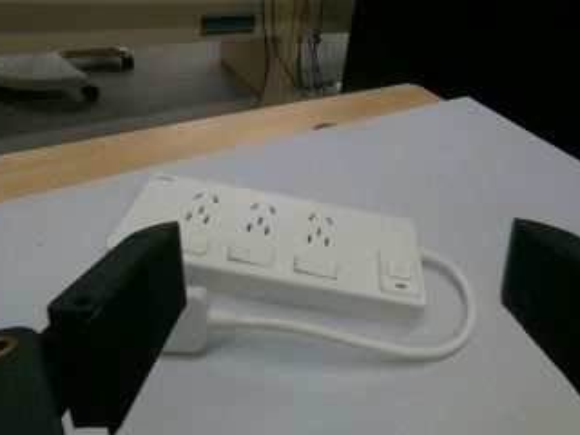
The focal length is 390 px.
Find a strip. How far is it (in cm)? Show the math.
Position in the image: (274, 247)
Endpoints: (123, 218), (425, 277)
Size in pixels = √((425 − 123)² + (277 − 218)²) = 308 px
Real size ≈ 21.2 cm
Distance from the camera = focal length × real size / size in pixels = 390 × 21.2 / 308 = 26.8 cm
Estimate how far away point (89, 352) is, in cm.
6.3
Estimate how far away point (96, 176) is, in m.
0.365
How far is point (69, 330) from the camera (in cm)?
6.3
